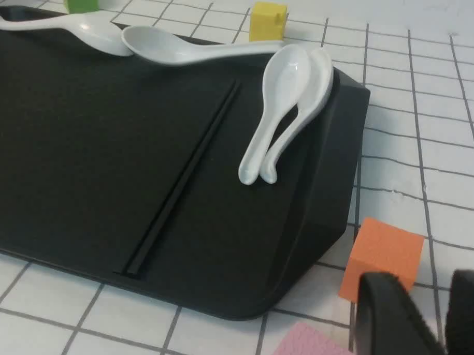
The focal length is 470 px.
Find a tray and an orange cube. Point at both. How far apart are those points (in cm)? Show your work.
Tray: at (19, 132), depth ≈ 39.2 cm
Orange cube: at (388, 246), depth ≈ 26.9 cm
Difference across the image ≈ 27.8 cm
Depth difference = 39.2 − 26.9 = 12.3 cm
Distance = √(difference across the image² + depth difference²) = √(27.8² + 12.3²) = 30.4 cm
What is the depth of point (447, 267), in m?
0.310
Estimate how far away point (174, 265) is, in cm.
29.5
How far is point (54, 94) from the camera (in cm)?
43.9
